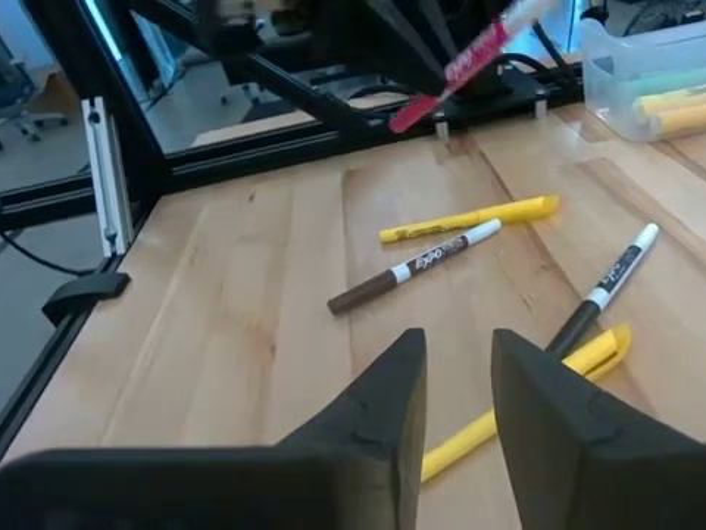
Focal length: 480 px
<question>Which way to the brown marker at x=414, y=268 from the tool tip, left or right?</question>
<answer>Confirmed: left.</answer>
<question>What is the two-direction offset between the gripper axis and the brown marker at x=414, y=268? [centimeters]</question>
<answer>Go 1.3 cm to the left and 5.7 cm down.</answer>
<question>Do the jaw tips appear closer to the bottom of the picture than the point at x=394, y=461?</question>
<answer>No.</answer>
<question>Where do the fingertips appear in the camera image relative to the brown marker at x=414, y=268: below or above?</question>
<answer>In the camera image, the fingertips are below the brown marker at x=414, y=268.</answer>
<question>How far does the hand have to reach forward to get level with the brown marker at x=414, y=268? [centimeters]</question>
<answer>Roughly 20.2 cm.</answer>
